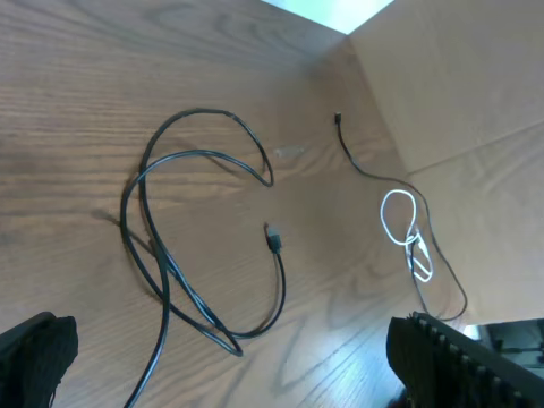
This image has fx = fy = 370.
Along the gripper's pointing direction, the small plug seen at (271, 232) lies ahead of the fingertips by 34.6 cm.
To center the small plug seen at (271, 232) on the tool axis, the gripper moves 4.7 cm right and 17.3 cm down.
